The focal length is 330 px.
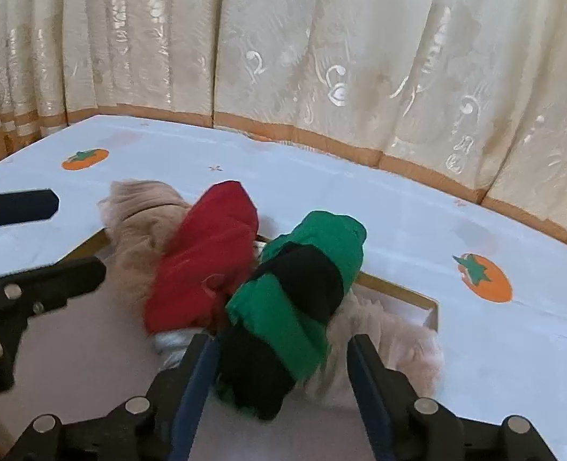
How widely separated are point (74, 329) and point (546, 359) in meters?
0.44

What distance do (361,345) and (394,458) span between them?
47 millimetres

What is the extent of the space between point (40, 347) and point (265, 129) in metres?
0.49

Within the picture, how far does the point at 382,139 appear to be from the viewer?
0.51m

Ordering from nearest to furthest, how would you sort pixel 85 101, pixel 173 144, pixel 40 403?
pixel 40 403, pixel 173 144, pixel 85 101

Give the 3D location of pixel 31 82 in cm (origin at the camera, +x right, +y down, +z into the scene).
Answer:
(-67.1, -41.8, 62.7)

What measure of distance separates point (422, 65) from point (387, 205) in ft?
0.72

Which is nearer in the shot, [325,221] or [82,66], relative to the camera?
[325,221]

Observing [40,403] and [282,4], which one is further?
[282,4]

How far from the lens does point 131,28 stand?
0.51 metres

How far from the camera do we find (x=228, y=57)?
0.50 m

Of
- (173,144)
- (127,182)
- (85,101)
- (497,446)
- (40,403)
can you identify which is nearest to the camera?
(497,446)

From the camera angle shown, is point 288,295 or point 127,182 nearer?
point 288,295

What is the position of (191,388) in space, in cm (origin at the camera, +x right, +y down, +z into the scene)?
(-2.6, 4.5, 8.4)

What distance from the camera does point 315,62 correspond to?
18.13 inches

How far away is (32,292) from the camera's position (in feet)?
0.31

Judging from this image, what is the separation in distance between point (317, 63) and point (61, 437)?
0.52 m

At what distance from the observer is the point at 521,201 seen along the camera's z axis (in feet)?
1.45

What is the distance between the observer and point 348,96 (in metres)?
0.48

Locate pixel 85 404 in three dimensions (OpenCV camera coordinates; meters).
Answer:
(-0.134, 0.115, 0.169)

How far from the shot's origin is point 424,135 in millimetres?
465

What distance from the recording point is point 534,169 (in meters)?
0.40

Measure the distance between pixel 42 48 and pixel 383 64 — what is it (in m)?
0.76
